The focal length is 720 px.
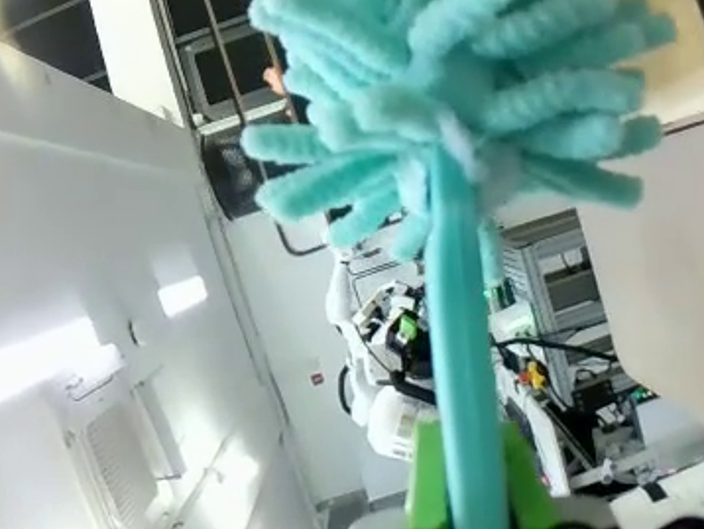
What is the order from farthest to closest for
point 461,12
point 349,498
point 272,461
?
point 349,498
point 272,461
point 461,12

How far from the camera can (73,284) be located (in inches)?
120.15

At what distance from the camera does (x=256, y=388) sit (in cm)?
542.0

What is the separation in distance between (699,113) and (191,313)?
440.7 centimetres

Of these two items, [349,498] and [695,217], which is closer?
[695,217]

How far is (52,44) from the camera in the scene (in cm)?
536.8

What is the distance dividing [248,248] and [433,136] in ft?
18.669

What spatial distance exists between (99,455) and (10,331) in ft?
2.214

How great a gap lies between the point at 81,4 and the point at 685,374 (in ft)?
18.724

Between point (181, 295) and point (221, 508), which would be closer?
point (221, 508)

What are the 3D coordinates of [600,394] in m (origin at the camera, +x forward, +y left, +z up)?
(2.309, -0.845, -0.443)

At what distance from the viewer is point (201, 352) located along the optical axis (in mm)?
4459

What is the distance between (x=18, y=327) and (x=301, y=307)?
11.263ft

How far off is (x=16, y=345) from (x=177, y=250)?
2.236 metres

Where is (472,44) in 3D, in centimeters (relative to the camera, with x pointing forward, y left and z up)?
(12.7, -2.2, 4.1)

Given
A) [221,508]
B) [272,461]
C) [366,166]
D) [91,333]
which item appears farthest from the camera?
[272,461]

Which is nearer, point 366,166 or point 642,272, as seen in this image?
point 366,166

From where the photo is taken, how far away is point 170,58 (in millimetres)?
5481

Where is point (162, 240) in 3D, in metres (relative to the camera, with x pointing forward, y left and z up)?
(4.374, 1.190, 0.148)

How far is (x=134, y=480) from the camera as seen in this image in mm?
3004

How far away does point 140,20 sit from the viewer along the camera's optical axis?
17.646ft

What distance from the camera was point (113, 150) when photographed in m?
3.975

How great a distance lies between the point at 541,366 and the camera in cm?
228.5
